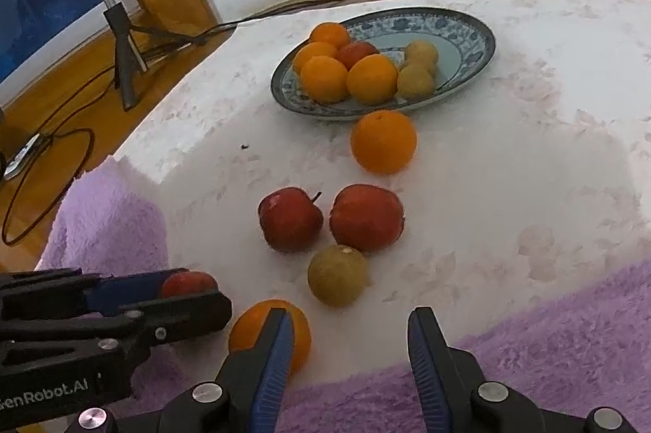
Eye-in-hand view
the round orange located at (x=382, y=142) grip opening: 3.5 centimetres.
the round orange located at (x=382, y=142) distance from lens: 19.9 centimetres.
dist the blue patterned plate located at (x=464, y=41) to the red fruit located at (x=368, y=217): 19.9 centimetres.
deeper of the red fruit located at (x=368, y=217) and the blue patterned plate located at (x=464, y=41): The blue patterned plate.
